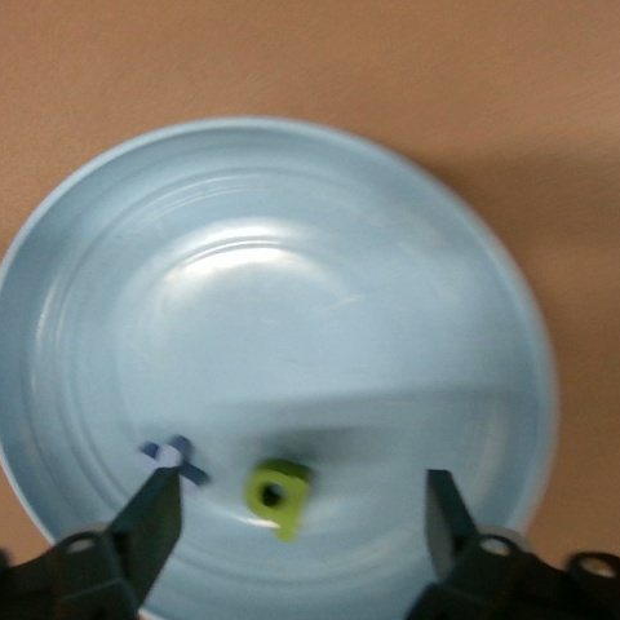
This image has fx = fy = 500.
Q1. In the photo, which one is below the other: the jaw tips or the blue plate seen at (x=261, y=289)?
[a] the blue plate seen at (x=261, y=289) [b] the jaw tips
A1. b

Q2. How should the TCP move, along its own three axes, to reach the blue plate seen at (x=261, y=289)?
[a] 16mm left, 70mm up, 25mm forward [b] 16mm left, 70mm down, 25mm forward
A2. a

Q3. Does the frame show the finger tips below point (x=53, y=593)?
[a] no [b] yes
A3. a

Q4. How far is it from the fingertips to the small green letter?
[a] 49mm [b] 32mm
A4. b

